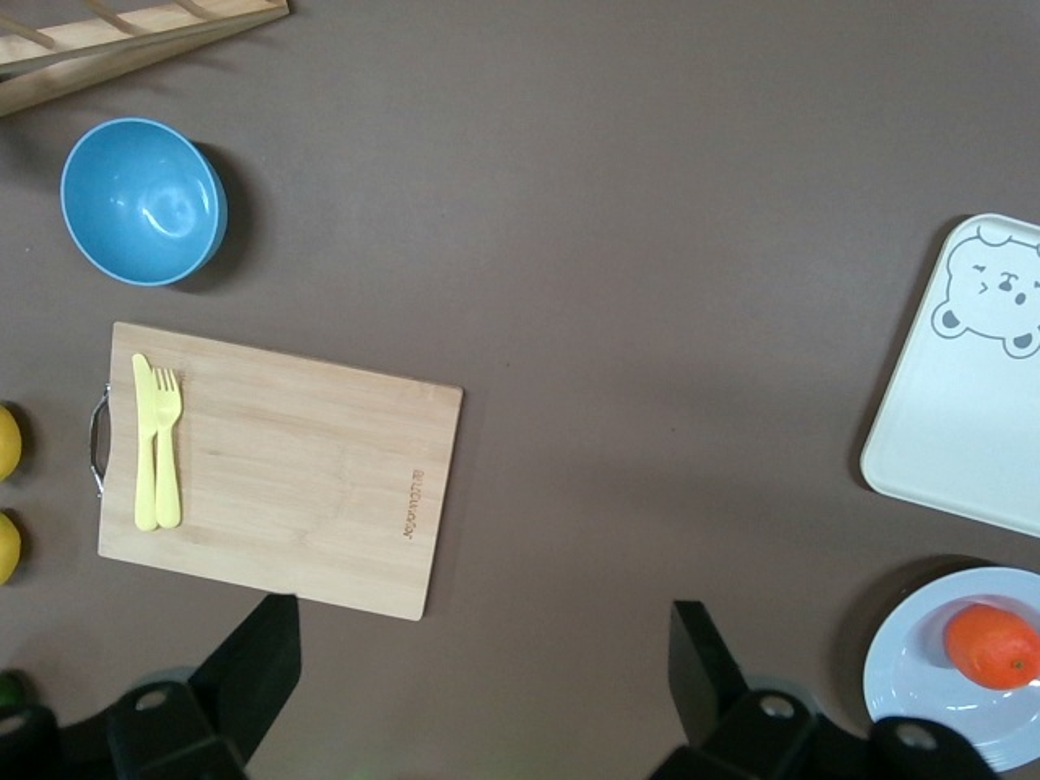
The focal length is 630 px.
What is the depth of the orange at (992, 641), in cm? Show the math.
Physical span: about 7.3 cm
Edge pixels: (992, 606), (992, 688)
Span in pixels = 688 - 606 = 82 px
Distance = focal length * physical span / span in pixels = 630 * 7.3 / 82 = 56.1 cm
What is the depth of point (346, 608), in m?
0.639
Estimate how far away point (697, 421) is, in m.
0.597
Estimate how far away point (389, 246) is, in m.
0.576
